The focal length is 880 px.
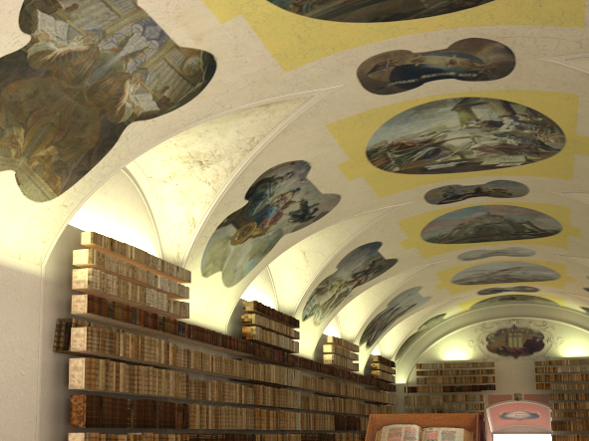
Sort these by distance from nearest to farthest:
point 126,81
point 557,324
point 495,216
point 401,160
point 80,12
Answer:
point 80,12 → point 126,81 → point 401,160 → point 495,216 → point 557,324

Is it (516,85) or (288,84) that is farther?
(516,85)

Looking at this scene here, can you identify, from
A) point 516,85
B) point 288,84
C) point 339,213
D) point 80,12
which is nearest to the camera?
point 80,12

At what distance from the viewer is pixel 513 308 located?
40.1 meters

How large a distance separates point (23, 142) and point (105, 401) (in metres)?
4.16

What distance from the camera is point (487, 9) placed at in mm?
12534

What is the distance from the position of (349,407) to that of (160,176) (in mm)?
15502

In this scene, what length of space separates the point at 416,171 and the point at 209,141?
19.4 feet

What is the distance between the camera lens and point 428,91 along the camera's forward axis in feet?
50.7

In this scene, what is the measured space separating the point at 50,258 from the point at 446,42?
677 cm

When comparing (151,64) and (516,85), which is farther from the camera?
(516,85)

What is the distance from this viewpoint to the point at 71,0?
1011cm

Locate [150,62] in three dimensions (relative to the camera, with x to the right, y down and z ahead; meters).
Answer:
(-1.93, -2.12, 11.93)

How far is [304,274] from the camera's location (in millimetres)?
24079

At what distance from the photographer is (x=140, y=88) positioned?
12.3m

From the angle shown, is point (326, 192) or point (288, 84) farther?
point (326, 192)

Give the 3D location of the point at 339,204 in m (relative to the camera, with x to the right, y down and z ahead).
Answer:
(1.01, -0.35, 20.42)

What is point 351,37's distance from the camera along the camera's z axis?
1318 centimetres

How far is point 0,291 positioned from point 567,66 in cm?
902

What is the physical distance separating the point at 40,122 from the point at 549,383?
3145 cm

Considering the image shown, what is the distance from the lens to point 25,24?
32.7ft

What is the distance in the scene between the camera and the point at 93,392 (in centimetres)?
1405

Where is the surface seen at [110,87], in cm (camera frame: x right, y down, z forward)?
(-247, -179, 1186)
